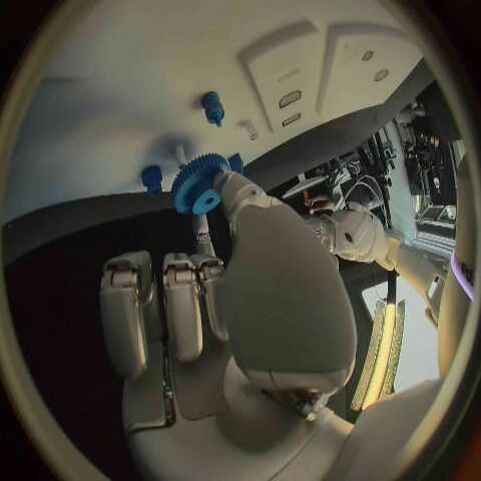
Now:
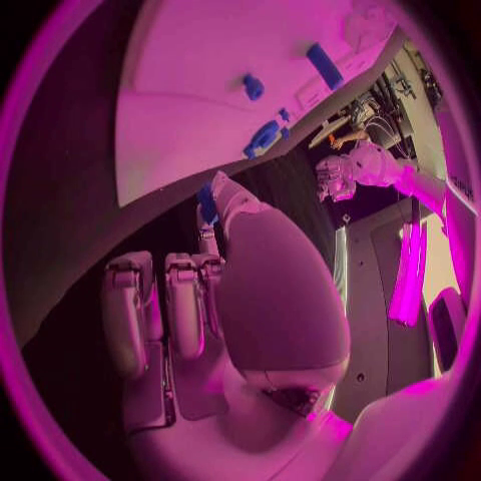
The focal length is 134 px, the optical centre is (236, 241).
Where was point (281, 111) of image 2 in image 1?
[206, 99]
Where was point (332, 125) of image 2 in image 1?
[308, 181]
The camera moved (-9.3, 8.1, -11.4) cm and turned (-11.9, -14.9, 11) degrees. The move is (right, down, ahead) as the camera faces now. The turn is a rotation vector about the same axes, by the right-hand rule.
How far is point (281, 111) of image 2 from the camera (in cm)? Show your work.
Match in image 1: (206, 99)
Lens distortion: too large to triangulate
Depth by eye ~ 17.5 cm
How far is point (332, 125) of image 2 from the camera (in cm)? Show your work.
Match in image 1: (308, 181)
Lens distortion: too large to triangulate
Depth by eye ~ 104.0 cm
